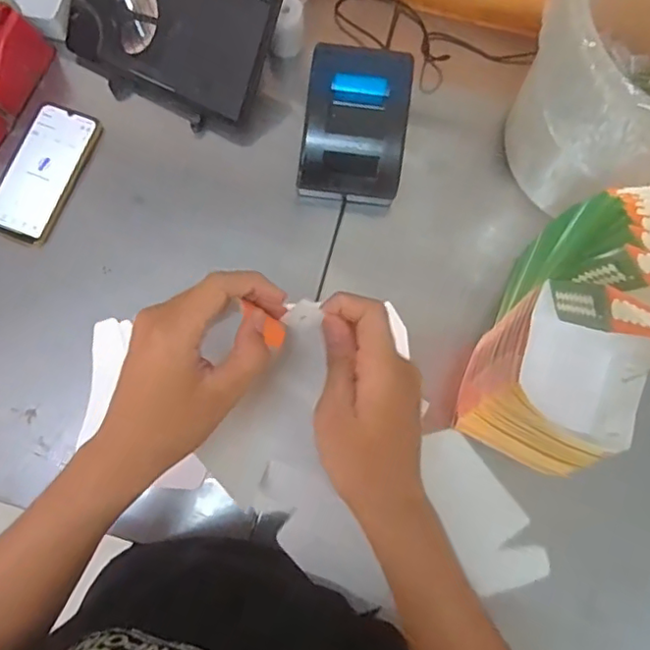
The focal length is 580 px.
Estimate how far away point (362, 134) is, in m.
0.60
